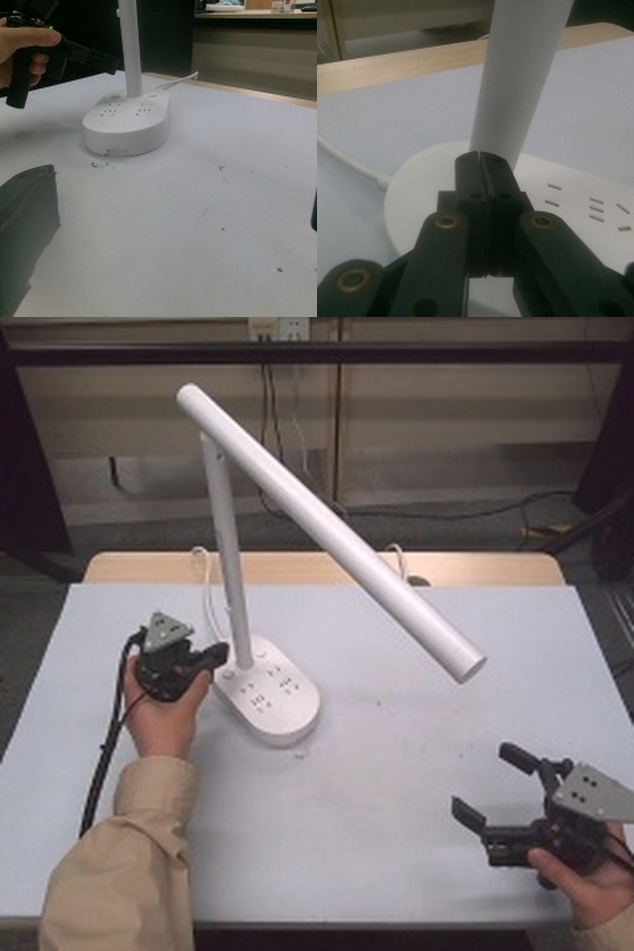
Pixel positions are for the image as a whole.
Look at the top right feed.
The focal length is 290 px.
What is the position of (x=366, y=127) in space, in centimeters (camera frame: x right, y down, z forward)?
(-8.8, -2.5, 22.4)

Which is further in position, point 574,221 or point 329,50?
point 329,50

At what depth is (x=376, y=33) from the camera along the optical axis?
1289 millimetres

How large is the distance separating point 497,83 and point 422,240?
0.058 m

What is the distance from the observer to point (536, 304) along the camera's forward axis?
6.7cm

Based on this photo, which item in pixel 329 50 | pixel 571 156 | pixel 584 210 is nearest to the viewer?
pixel 584 210

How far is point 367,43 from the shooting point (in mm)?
1365

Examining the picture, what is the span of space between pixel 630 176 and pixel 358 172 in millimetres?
200

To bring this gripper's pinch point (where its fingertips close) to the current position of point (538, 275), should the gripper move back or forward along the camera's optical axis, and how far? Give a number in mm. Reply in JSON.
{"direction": "back", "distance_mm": 50}

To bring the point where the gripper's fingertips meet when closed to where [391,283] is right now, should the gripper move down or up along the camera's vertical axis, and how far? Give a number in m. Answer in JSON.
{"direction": "down", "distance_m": 0.021}

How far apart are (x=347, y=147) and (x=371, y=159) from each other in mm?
22

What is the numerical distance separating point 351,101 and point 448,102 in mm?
87

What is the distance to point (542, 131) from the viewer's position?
0.255m

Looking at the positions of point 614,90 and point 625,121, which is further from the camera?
point 614,90

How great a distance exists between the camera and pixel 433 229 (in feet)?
0.232

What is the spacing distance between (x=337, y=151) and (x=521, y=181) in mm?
120

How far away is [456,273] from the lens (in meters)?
0.056

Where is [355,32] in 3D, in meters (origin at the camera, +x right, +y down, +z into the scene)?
(-0.532, -0.563, 1.223)

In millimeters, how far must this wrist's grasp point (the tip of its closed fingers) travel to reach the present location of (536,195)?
60

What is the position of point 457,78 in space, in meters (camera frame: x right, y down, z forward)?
(-0.019, -0.083, 0.296)

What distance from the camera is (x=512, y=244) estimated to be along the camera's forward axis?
82 millimetres

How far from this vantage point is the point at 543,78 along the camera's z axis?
3.59 inches

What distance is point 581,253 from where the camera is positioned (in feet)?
0.211

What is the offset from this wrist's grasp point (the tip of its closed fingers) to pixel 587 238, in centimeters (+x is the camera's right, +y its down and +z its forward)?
(5.5, 3.3, 3.3)

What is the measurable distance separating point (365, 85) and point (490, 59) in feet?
0.797

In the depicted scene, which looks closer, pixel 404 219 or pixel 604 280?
pixel 604 280

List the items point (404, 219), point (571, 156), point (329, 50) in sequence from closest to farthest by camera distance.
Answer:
point (404, 219) → point (571, 156) → point (329, 50)
